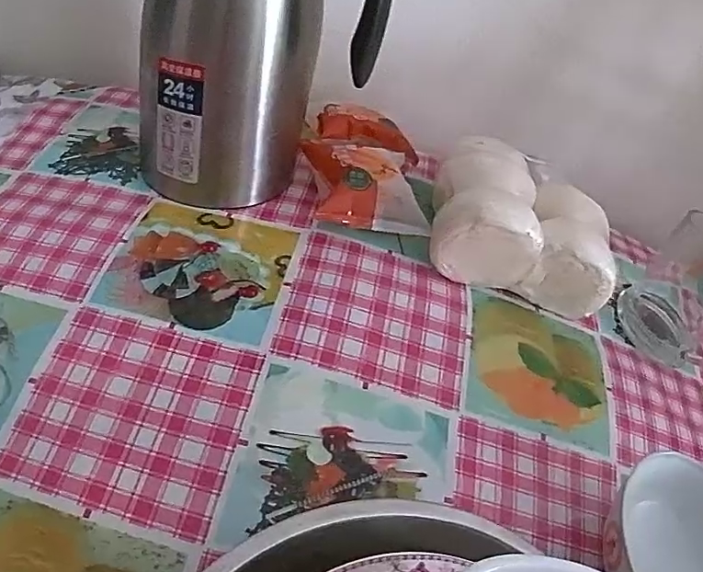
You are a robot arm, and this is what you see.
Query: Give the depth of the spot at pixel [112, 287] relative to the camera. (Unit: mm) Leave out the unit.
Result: 336
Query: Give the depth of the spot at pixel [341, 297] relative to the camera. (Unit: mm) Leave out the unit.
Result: 372
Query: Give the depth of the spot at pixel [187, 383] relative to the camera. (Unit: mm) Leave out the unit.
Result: 302
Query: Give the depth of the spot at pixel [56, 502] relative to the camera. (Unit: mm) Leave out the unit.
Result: 233
